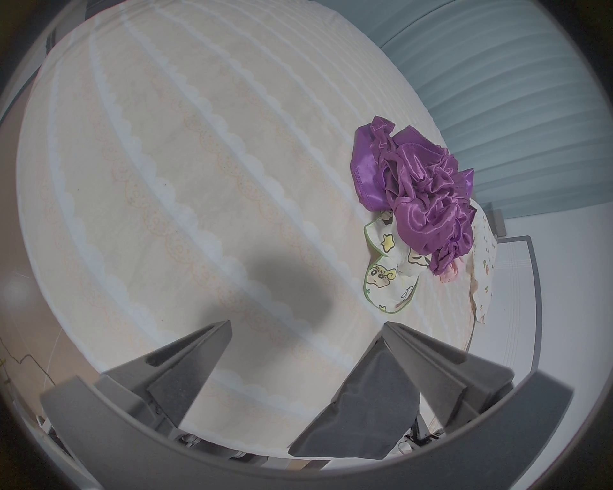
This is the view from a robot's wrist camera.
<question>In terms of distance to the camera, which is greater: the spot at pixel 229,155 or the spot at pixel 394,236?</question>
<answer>spot at pixel 394,236</answer>
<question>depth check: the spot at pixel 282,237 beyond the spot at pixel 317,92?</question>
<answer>nope</answer>
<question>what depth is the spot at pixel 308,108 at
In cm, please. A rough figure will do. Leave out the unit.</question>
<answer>18</answer>
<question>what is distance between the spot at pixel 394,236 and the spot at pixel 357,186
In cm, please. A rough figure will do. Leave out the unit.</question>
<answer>8</answer>
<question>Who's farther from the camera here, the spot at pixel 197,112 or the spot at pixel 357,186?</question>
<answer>spot at pixel 357,186</answer>
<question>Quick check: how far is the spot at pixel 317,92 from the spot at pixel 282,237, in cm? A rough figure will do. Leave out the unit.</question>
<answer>23</answer>
